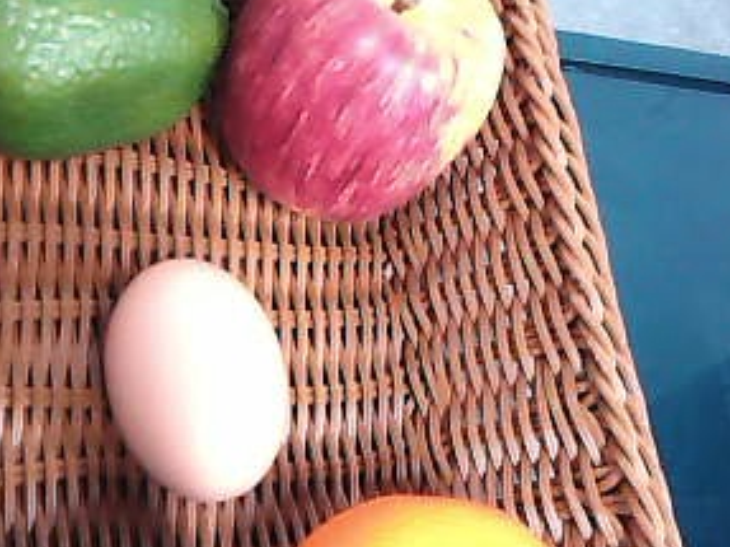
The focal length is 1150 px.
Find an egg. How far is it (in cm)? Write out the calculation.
Pixel: (197, 377)
Opposite edges: (171, 261), (224, 500)
Size in the image = √((224 - 171)² + (500 - 261)²) = 245 px
Actual size ≈ 5.9 cm
Depth = focal length · actual size / size in the image = 1150 · 5.9 / 245 = 27.7 cm
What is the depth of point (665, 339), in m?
0.389
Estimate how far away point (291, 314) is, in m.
0.329
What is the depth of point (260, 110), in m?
0.300
